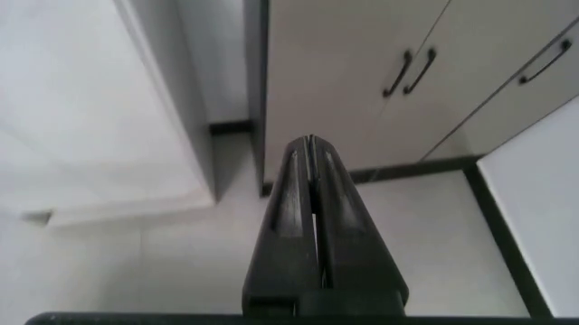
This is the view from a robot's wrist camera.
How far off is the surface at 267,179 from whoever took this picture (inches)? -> 42.8 inches.
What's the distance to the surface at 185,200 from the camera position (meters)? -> 1.052 meters.
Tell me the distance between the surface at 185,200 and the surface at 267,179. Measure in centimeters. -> 30.3 centimeters.
